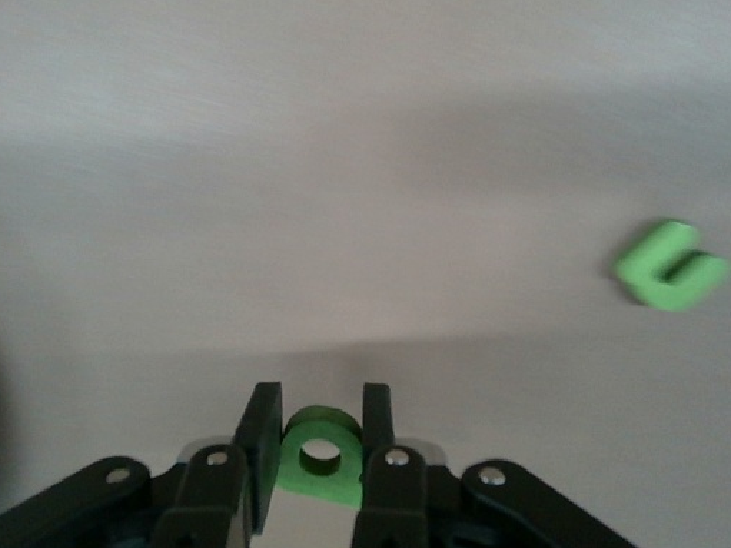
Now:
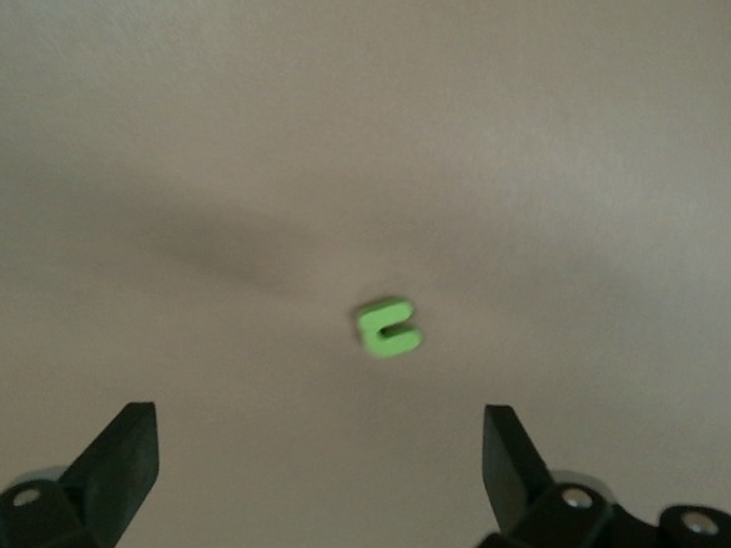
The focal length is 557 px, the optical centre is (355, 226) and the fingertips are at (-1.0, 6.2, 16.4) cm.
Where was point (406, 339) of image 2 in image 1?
[706, 272]
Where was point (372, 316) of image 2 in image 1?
[635, 256]
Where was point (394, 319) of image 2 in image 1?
[667, 251]
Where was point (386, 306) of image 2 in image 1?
[651, 238]
